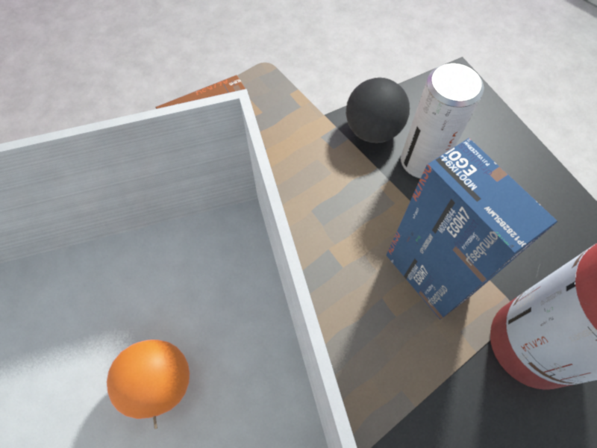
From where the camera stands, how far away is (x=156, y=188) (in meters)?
0.440

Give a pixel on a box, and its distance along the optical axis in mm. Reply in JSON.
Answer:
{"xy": [463, 227], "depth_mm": 327}

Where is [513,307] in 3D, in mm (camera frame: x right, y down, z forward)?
(196, 76, 408)

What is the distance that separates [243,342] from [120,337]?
123 mm

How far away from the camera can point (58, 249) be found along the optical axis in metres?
0.487

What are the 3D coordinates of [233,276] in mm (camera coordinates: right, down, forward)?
(-68, 56, 471)

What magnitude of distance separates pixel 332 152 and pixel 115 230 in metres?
0.265

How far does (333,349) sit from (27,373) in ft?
0.974

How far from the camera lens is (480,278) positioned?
345 mm

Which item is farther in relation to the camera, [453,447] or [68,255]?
[68,255]

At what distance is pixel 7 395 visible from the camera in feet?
1.383

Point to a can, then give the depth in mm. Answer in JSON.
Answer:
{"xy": [441, 115], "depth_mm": 425}

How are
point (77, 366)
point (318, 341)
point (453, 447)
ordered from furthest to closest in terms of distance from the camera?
point (77, 366) > point (453, 447) > point (318, 341)

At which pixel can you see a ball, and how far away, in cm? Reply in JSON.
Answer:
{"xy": [377, 110], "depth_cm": 49.0}

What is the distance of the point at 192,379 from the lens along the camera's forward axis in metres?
0.426

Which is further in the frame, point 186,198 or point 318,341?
point 186,198

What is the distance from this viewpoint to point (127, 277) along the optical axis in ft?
1.549

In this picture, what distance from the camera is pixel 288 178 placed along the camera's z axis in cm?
52.7

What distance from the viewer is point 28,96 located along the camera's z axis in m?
1.557

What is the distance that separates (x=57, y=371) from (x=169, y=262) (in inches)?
5.76
